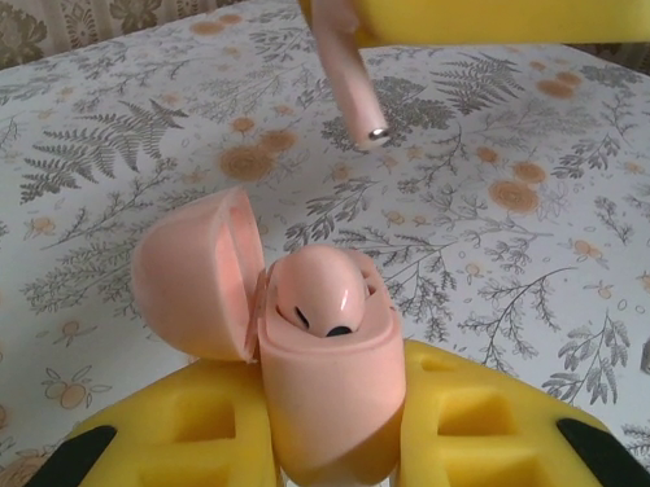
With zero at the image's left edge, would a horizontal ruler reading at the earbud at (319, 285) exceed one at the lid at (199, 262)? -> yes
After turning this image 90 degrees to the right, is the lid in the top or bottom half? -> top
